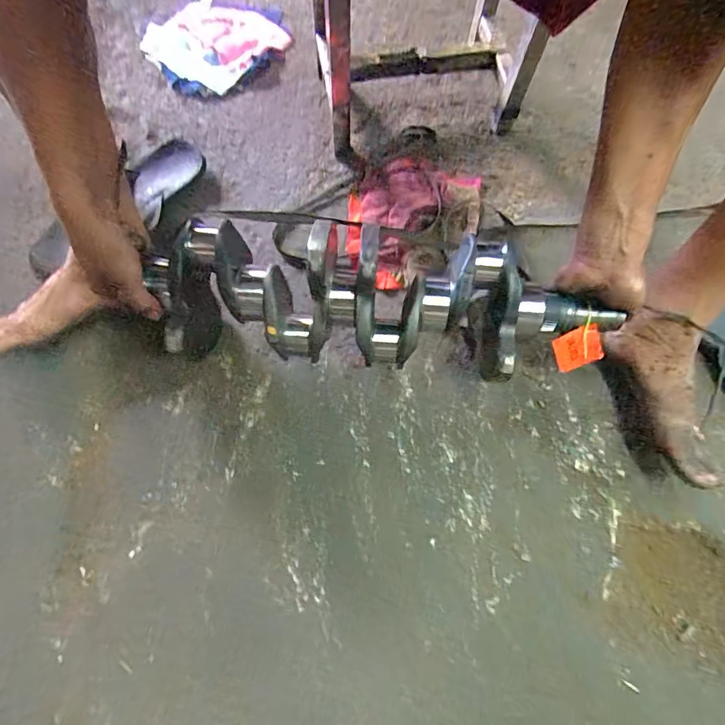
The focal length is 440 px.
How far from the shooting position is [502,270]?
0.47 metres

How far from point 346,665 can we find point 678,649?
0.37 m

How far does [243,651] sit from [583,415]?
484mm

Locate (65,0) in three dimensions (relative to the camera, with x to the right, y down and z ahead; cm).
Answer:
(-23.2, -28.2, 34.7)

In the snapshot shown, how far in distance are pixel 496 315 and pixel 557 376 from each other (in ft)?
0.50

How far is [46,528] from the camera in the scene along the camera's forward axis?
52.2 cm

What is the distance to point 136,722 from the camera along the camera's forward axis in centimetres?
46.1

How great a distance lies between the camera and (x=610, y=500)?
530 millimetres

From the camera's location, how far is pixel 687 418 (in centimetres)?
49.4

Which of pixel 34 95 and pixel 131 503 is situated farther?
pixel 131 503

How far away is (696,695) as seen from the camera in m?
0.48

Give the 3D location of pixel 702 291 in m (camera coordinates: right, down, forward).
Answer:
(0.351, -0.073, 0.459)

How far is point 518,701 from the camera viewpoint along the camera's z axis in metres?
0.48

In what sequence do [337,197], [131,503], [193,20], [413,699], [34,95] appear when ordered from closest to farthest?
[34,95] → [413,699] → [131,503] → [337,197] → [193,20]

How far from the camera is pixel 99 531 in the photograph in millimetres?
521

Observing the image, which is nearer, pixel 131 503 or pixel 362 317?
pixel 362 317

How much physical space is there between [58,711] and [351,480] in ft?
1.25

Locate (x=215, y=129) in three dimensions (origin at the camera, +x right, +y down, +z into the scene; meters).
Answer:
(-0.238, -0.376, 0.719)

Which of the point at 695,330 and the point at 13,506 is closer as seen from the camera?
the point at 695,330

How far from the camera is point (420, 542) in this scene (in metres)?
0.52

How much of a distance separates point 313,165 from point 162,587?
1.999ft

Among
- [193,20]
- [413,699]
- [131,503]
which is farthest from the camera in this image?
[193,20]

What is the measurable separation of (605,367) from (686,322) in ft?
0.33
